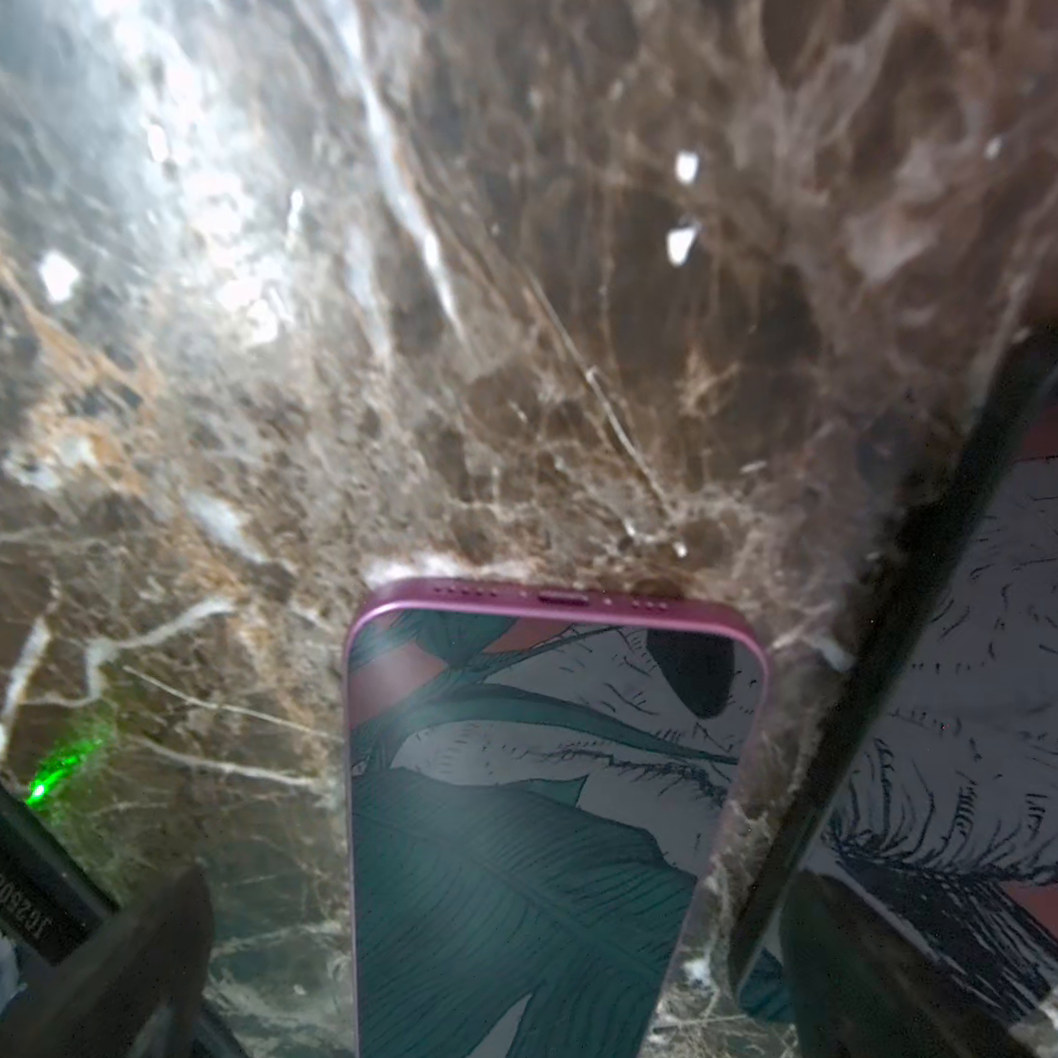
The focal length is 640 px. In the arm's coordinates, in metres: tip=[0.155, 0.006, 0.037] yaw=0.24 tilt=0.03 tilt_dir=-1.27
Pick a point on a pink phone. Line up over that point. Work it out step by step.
Pink phone: pixel (548, 715)
Going straight down, the gripper lands at: (491, 766)
Error right in the picture ~ 0.009 m
Error up in the picture ~ 0.012 m
Picture right, in the arm's axes = (cos(yaw), sin(yaw)) = (cos(0.24), sin(0.24)) = (0.971, 0.238)
Picture up, in the arm's axes = (-sin(yaw), cos(yaw)) = (-0.238, 0.971)
Move = error right * picture right + error up * picture up = 0.009 * (0.971, 0.238) + 0.012 * (-0.238, 0.971) = (0.006, 0.014) m
Goal = tip + move = (0.155, 0.006) + (0.006, 0.014) = (0.161, 0.020) m
Length of the move = sqrt(0.006**2 + 0.014**2) = 0.015 m
Lined up before moving (within 0.02 m)? 0.015 < 0.02, so yes
